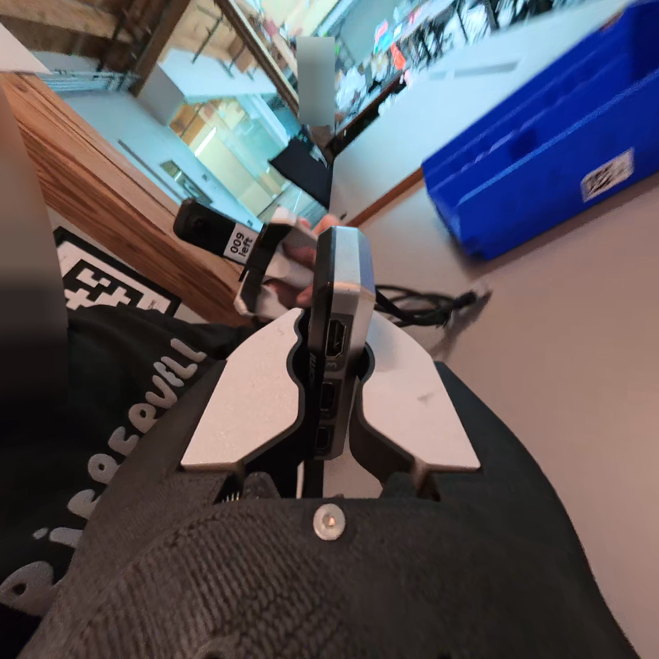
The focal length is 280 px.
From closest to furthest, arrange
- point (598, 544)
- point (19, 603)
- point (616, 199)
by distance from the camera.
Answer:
1. point (598, 544)
2. point (19, 603)
3. point (616, 199)

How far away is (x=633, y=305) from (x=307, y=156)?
1.543 metres

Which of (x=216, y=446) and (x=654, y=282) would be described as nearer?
(x=216, y=446)

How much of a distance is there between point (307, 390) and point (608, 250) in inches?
13.81

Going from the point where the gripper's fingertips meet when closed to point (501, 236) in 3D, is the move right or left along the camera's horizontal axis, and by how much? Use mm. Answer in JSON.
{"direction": "right", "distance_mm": 214}

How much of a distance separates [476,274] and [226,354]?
1.311 feet

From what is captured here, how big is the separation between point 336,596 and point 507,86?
934mm

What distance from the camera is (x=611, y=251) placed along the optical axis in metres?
0.275

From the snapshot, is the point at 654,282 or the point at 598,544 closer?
the point at 598,544

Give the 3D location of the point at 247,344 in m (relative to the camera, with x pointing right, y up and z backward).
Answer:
(-0.030, -0.006, -0.102)

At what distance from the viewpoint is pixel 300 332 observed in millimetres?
119

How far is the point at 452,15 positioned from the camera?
13.219ft

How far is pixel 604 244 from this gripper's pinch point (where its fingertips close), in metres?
0.324

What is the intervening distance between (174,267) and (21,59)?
1.781 feet

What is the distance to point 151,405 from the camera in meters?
0.342

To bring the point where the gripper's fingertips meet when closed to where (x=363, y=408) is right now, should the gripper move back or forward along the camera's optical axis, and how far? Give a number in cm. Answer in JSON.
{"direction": "back", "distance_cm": 6.8}

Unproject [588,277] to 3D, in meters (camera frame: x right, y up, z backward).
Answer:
(0.256, 0.051, -0.273)

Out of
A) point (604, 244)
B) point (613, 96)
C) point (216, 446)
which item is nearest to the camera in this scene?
point (216, 446)

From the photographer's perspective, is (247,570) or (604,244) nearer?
(247,570)

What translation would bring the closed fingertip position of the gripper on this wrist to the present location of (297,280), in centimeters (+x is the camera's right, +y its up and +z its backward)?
(-3.1, 3.9, -12.0)

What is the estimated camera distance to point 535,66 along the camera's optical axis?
1.952 feet

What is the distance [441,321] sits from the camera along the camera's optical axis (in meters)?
0.343

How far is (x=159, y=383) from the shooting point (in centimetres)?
34.6

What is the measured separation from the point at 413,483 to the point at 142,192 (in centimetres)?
97.3

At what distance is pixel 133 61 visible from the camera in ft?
12.803

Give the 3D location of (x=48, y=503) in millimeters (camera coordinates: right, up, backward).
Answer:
(-238, -148, -235)

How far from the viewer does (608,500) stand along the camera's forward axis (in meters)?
0.178
